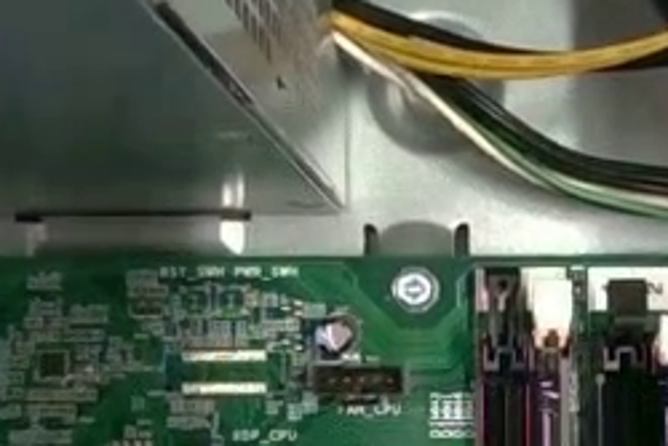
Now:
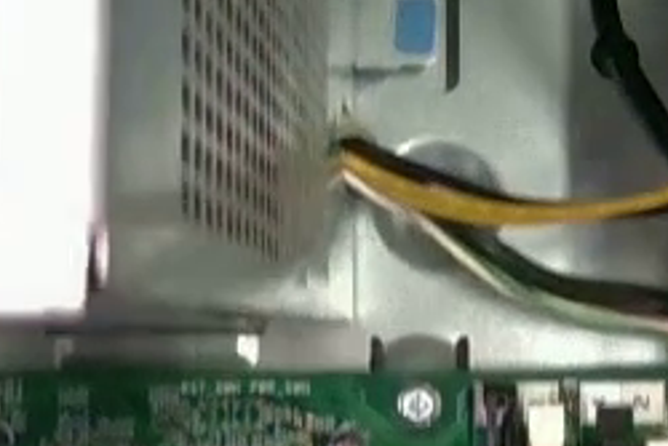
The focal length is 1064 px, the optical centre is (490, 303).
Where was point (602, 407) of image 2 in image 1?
[613, 281]
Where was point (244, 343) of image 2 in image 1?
[229, 230]
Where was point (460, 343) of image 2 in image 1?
[460, 229]
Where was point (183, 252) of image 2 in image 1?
out of view
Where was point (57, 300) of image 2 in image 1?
out of view
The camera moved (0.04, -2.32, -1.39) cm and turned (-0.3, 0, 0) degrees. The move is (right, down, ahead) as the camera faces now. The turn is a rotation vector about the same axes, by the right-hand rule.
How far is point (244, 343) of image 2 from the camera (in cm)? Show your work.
Same point in image 1: (229, 230)
Lens distortion: small
Without the rotation = (229, 230) rotated by (0.3, 0, 0) degrees = (229, 224)
Shift in y = 224 - 343 = -119 px
Pixels from centre = 224 - 303 = -79 px
Depth = (focal length * move down - pixels from centre * move ahead) / shift = (1064 * (-2.32) - (-79) * (-1.39)) / (-119) = (-2468.48 - 109.81) / (-119) = -2578.29 / (-119) = 21.7 cm
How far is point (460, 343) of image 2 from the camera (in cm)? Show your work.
Same point in image 1: (460, 229)
Lens distortion: small
Without the rotation = (460, 229) rotated by (0.3, 0, 0) degrees = (460, 223)
Shift in y = 223 - 343 = -120 px
Pixels from centre = 223 - 303 = -80 px
Depth = (focal length * move down - pixels from centre * move ahead) / shift = (1064 * (-2.32) - (-80) * (-1.39)) / (-120) = (-2468.48 - 111.2) / (-120) = -2579.68 / (-120) = 21.5 cm
